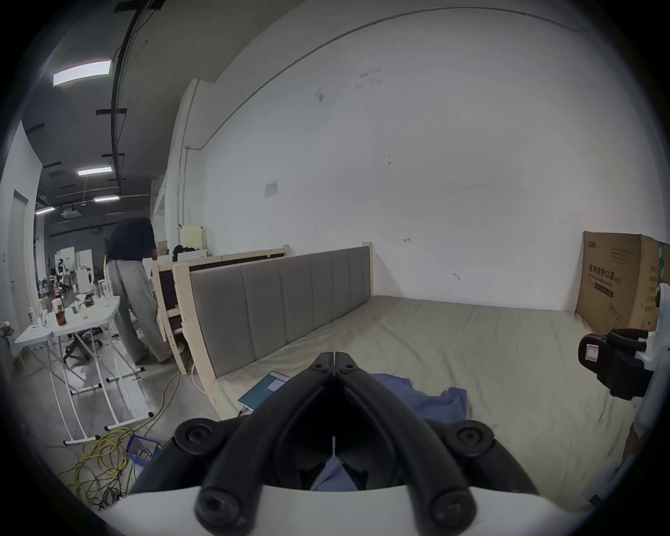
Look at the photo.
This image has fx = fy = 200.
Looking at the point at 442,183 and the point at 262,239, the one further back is the point at 262,239.
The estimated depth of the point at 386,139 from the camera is 1189 mm.
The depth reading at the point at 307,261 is 839 mm.
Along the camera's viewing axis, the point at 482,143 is 832 mm out.
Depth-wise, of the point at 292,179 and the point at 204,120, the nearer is the point at 292,179.
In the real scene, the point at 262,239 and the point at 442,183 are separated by 1837 mm, point to point.
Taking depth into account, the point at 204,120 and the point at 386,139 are 3519 mm apart.
